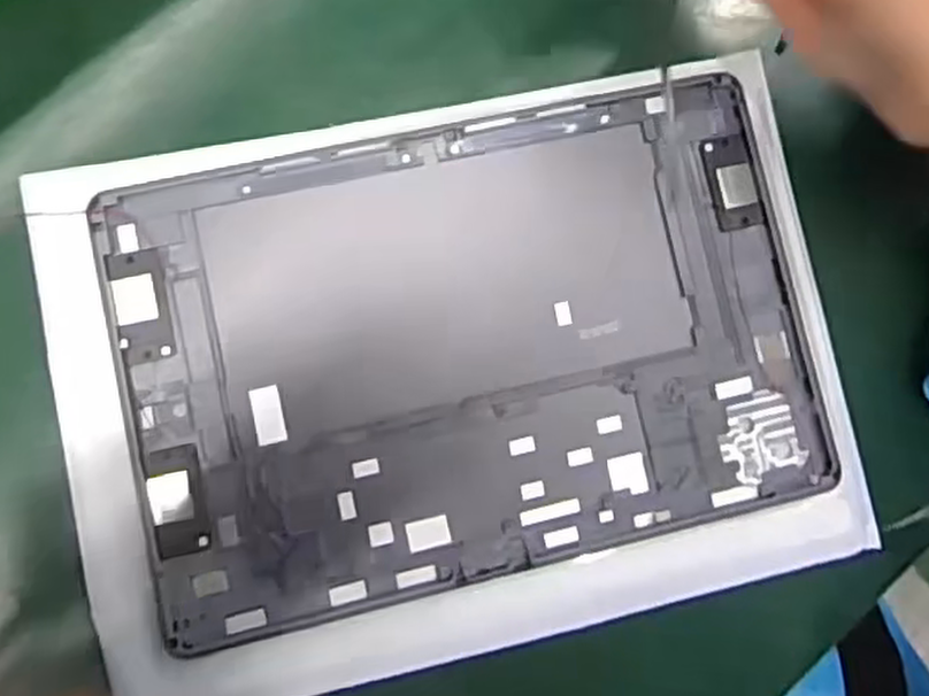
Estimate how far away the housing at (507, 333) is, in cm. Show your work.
Opposite edges: (129, 423), (786, 276)
Physical size ~ 25.4 cm
Apparent size = sqrt((786 - 129)**2 + (423 - 276)**2) = 673 px
Focal length ~ 850 px
Depth = focal length * physical size / apparent size = 850 * 25.4 / 673 = 32.1 cm
